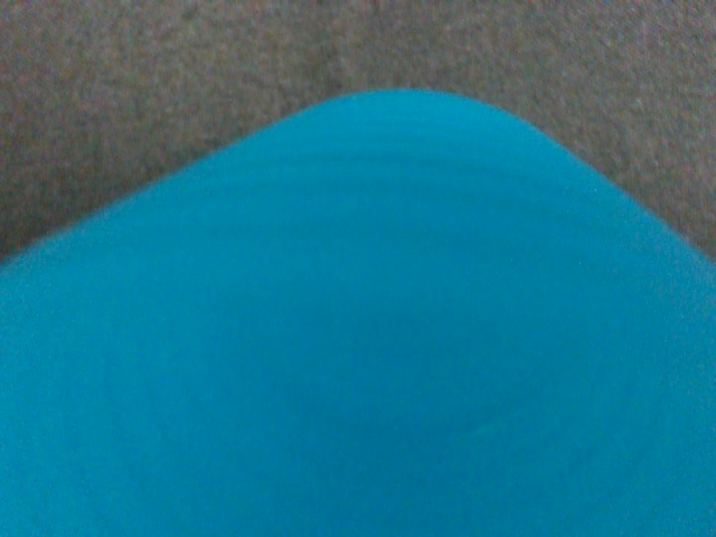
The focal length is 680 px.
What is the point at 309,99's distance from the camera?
113 mm

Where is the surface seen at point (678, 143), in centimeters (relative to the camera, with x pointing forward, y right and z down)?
(11.2, 5.2, -2.1)

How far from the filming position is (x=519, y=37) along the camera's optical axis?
113 millimetres

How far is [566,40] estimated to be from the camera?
113 mm

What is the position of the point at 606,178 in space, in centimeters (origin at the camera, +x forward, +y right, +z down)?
(11.2, 4.1, -1.5)

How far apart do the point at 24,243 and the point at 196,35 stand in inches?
1.76

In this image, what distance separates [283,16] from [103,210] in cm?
4.4

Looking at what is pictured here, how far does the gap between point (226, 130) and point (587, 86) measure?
60mm

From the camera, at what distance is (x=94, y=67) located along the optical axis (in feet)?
0.37

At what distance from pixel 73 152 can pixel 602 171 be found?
0.09m

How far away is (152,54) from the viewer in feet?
0.37

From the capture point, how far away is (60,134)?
114 mm

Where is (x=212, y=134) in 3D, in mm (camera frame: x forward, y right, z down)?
(113, -24, -22)

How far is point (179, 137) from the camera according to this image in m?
0.11

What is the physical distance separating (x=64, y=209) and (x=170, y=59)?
3.0cm

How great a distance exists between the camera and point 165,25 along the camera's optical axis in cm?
11.3

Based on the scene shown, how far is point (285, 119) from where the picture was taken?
111 mm
